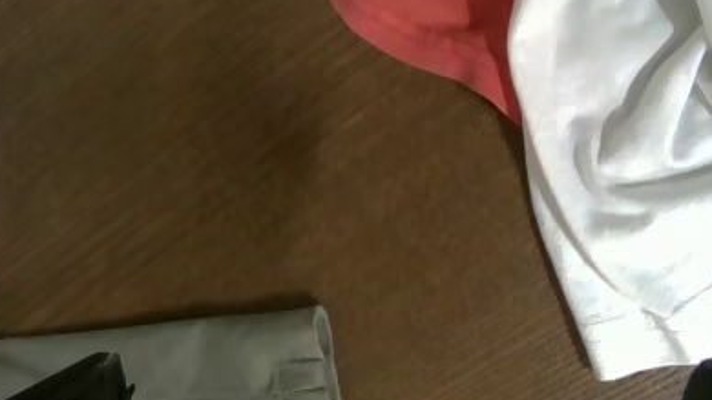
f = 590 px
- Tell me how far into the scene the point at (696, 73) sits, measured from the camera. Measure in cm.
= 18.4
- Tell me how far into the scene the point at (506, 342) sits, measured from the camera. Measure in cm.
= 21.5
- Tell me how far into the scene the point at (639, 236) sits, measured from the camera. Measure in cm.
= 19.2
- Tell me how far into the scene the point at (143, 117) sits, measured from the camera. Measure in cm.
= 24.2
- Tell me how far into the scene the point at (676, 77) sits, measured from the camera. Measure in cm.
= 18.4
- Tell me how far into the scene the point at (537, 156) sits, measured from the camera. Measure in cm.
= 19.9
